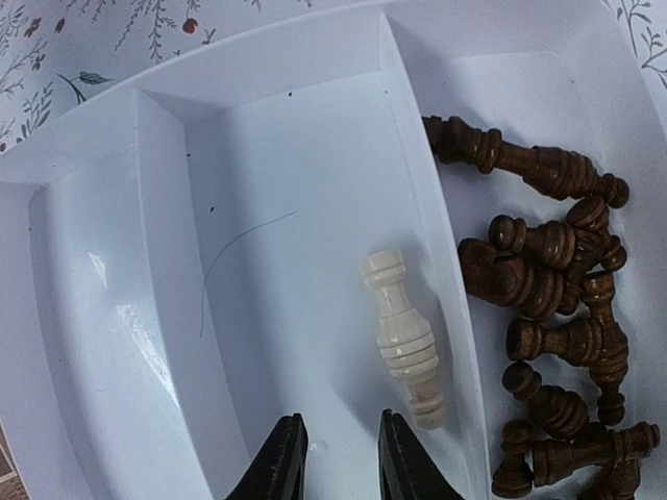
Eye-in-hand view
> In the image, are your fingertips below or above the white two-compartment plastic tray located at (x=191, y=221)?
below
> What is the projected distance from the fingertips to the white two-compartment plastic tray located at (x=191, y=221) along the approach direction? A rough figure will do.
approx. 0.05 m
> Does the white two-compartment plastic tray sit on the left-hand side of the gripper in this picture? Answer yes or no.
yes
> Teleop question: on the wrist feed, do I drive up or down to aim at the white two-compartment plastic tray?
up
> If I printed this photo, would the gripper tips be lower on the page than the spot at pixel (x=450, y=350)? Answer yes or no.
yes
